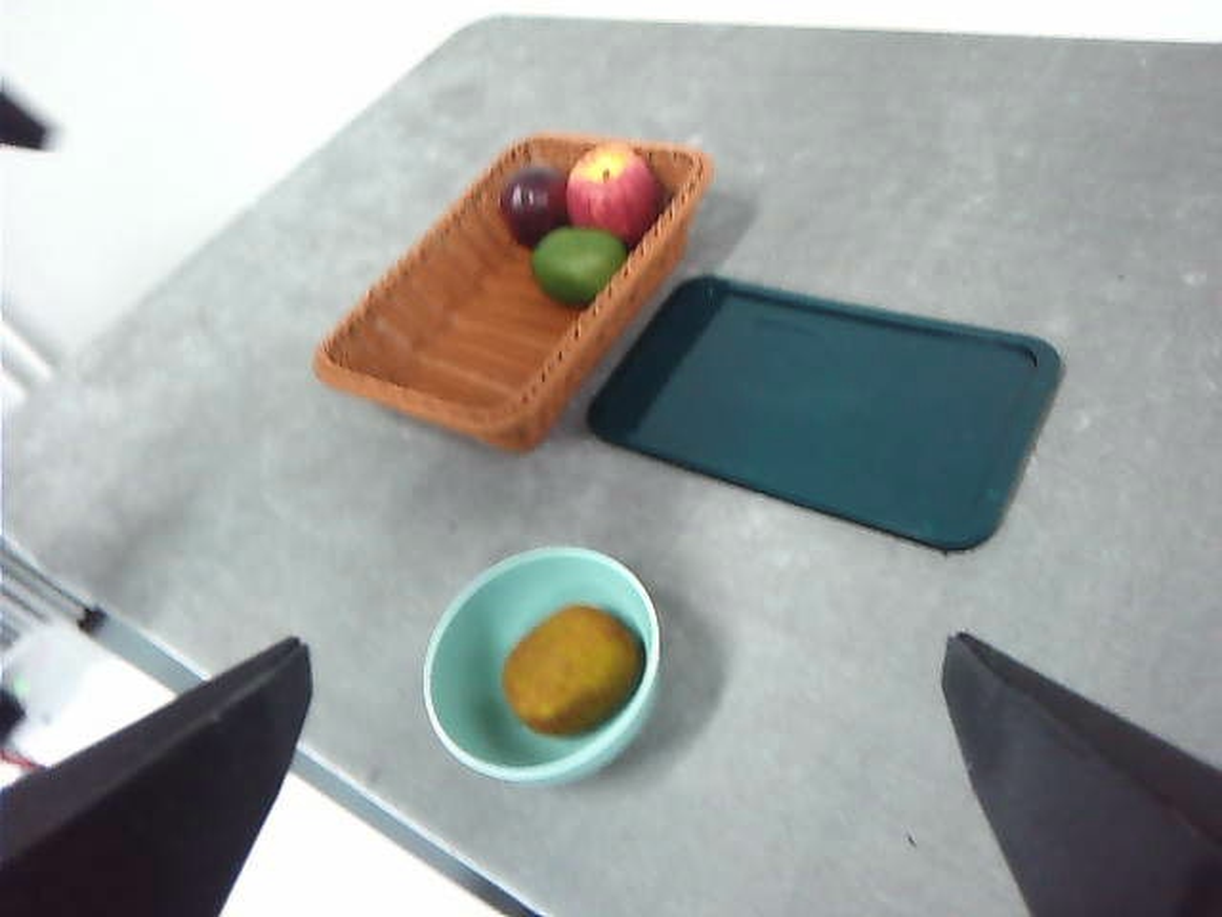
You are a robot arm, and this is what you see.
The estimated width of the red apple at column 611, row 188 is 7.2 cm.
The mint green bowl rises 5.2 cm from the tabletop.
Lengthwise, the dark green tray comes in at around 26.5 cm.
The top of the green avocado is 6.2 cm above the tabletop.
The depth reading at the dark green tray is 51.2 cm.
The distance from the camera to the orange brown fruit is 42.8 cm.
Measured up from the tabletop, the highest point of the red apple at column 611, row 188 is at 7.9 cm.
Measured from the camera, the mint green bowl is 45.7 cm away.
